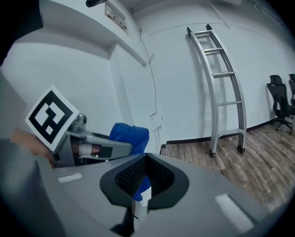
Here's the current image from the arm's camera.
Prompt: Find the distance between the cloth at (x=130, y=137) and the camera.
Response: About 15.6cm

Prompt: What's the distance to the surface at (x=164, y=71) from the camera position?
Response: About 105.1cm

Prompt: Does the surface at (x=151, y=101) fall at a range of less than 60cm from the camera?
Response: No

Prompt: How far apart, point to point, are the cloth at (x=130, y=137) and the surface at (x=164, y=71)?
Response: About 123.4cm

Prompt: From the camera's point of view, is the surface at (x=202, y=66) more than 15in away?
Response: Yes

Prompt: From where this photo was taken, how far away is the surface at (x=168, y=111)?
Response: About 120.8cm

